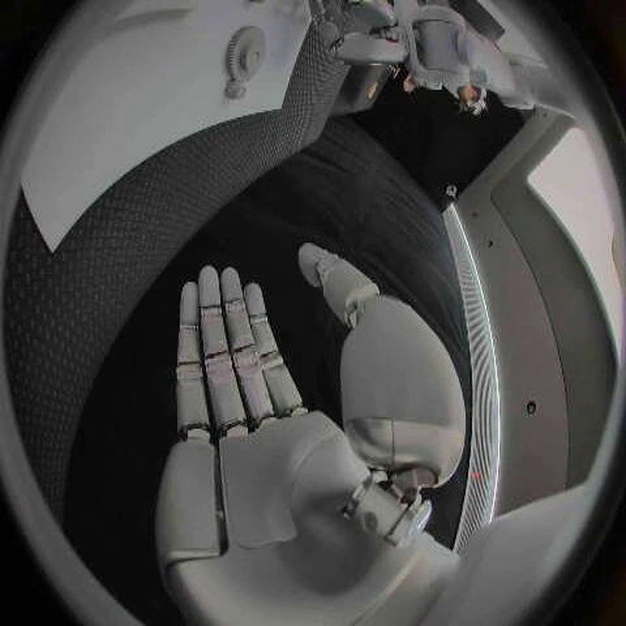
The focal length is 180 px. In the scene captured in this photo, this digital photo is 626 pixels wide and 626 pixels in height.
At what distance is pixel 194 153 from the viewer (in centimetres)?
15.9

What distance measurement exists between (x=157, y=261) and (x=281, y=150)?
1.271ft

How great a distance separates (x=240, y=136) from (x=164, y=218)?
164mm

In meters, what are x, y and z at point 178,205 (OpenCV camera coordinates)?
(-0.179, -0.117, 0.182)

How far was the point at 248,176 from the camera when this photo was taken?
331 mm

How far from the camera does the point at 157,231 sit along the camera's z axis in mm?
167

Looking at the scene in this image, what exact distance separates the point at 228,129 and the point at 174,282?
0.204 m

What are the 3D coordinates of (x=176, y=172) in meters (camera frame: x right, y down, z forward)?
(-0.160, -0.135, 0.149)

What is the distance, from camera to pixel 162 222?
16.9cm

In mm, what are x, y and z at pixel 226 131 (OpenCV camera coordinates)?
(-119, -210, 184)

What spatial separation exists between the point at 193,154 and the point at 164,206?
0.064 meters

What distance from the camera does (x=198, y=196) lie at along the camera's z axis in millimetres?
215

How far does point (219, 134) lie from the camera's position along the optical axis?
0.585 ft

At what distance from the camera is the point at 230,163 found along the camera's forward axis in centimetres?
24.2

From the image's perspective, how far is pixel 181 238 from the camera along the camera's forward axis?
226mm

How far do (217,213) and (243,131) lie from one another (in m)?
0.143

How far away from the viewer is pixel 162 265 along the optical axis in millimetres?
207
